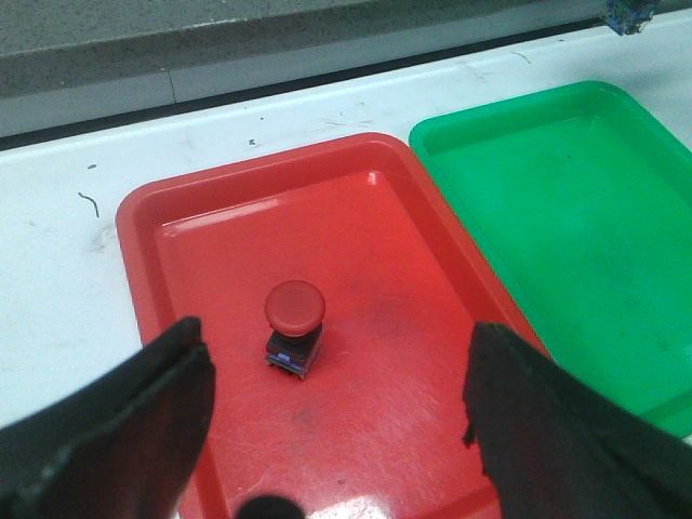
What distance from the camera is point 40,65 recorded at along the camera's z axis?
0.44 meters

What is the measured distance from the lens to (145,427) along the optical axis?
0.263 ft

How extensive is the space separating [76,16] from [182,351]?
47.0 cm

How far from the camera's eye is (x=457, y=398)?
37.9 cm

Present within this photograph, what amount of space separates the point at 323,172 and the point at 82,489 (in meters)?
0.43

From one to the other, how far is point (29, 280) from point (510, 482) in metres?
0.42

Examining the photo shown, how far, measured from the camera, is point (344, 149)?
485mm

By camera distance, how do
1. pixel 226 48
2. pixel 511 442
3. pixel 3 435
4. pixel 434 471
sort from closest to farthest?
pixel 3 435 < pixel 511 442 < pixel 434 471 < pixel 226 48

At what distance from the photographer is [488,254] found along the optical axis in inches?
16.86

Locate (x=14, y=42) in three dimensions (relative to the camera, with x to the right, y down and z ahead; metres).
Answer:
(-0.271, -0.157, 0.436)

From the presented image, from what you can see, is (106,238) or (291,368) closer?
(291,368)

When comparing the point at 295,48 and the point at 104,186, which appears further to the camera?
the point at 295,48

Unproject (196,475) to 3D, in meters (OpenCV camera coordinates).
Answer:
(-0.090, 0.144, 0.320)

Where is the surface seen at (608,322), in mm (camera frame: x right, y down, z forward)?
(207, 69, 424)

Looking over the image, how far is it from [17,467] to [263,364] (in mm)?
330

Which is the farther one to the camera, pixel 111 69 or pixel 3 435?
pixel 111 69

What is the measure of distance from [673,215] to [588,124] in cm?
13.1

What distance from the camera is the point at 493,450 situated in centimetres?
10.2

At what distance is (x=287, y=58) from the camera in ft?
1.78

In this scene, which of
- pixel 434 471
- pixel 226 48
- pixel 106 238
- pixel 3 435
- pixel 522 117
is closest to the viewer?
pixel 3 435

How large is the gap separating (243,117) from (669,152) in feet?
1.40

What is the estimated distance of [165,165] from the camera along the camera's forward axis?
495 mm

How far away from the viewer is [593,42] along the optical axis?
661mm
